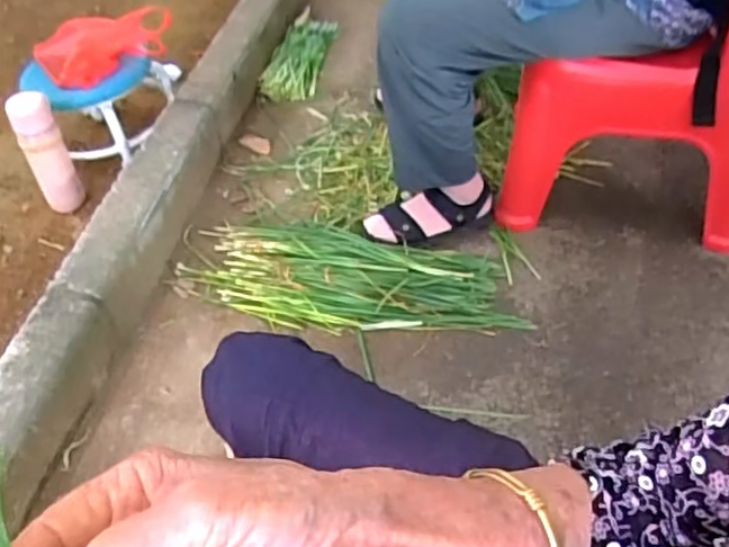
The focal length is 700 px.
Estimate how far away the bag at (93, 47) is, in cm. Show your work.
Edges: (44, 69), (169, 10)
Actual size ≈ 27.6 cm
Apparent size = √((169 − 44)² + (69 − 10)²) = 138 px
Depth = focal length × actual size / apparent size = 700 × 27.6 / 138 = 140.0 cm
